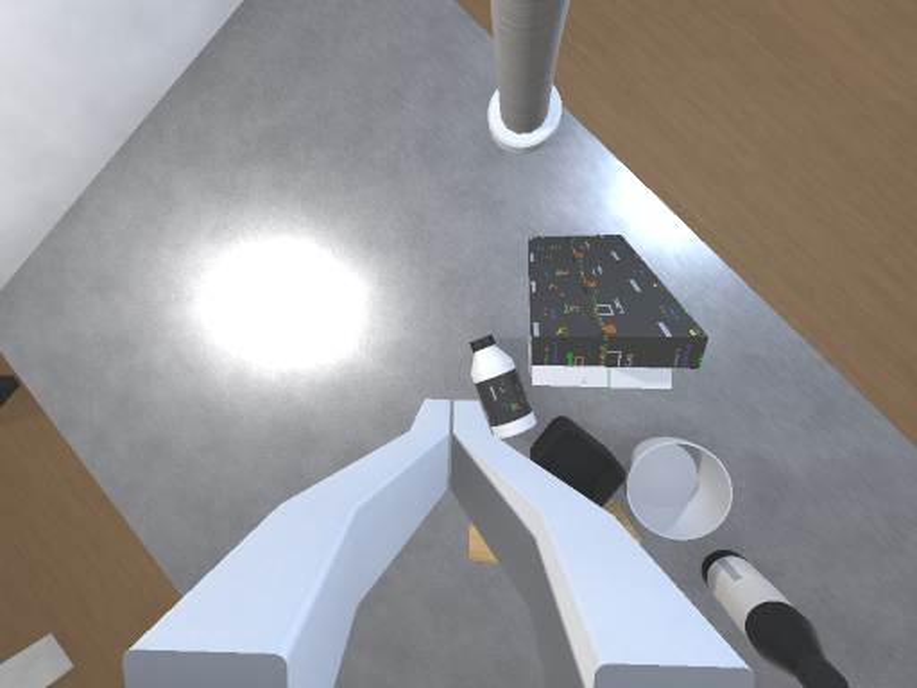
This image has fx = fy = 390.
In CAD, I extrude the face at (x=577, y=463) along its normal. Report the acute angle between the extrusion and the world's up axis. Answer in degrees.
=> 0°.
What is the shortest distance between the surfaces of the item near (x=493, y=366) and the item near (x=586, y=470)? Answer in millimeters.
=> 18 millimeters.
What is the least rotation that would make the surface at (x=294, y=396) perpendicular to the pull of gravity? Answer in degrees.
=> 0°.
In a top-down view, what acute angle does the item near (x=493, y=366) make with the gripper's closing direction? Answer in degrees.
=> 67°.
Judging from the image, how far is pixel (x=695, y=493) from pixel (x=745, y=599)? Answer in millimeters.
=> 106 millimeters.
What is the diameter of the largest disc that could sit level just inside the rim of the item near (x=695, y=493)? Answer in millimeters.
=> 102 millimeters.
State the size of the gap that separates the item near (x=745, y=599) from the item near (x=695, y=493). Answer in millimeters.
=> 57 millimeters.
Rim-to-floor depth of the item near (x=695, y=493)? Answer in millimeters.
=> 53 millimeters.
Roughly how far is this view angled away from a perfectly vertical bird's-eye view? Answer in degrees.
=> 9°.
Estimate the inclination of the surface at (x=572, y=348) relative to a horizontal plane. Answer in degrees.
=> 29°.
